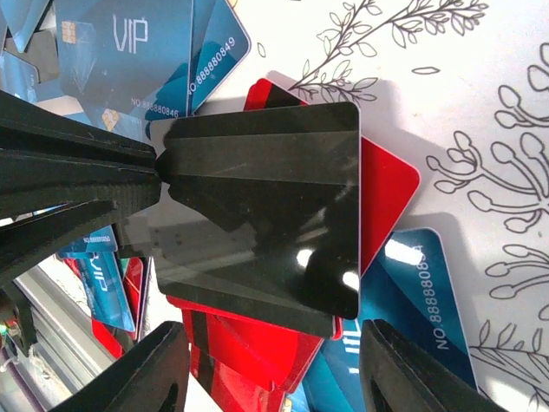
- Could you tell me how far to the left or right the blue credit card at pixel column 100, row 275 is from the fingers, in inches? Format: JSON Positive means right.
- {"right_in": -3.9}
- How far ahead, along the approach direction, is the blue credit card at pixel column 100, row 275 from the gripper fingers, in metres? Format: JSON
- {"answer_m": 0.094}
